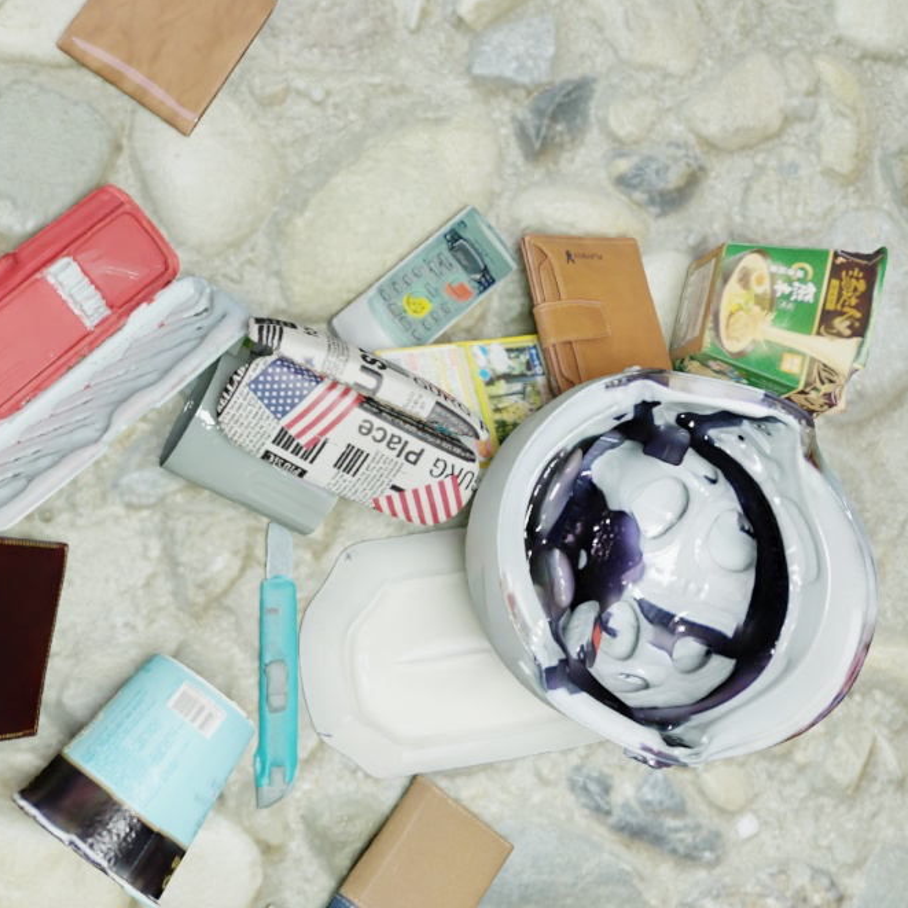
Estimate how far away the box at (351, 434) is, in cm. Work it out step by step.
Endpoints: (232, 372), (476, 482)
Real size: about 15.9 cm
Size in the image = sqrt((476 - 232)^2 + (482 - 372)^2) = 268 px
Focal length: about 1260 px
Depth = focal length * real size / size in the image = 1260 * 15.9 / 268 = 74.8 cm
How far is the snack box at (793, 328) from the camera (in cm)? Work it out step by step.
Endpoints: (672, 328), (870, 328)
Real size: about 13.7 cm
Size in the image = 870 - 672 = 198 px
Depth = focal length * real size / size in the image = 1260 * 13.7 / 198 = 87.2 cm
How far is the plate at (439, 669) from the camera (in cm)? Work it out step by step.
Endpoints: (317, 733), (599, 735)
Real size: about 18.9 cm
Size in the image = sqrt((599 - 317)^2 + (735 - 733)^2) = 282 px
Depth = focal length * real size / size in the image = 1260 * 18.9 / 282 = 84.4 cm
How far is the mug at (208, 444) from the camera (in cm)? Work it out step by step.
Endpoints: (210, 366), (307, 535)
Real size: about 12.3 cm
Size in the image = sqrt((307 - 210)^2 + (535 - 366)^2) = 195 px
Depth = focal length * real size / size in the image = 1260 * 12.3 / 195 = 79.5 cm
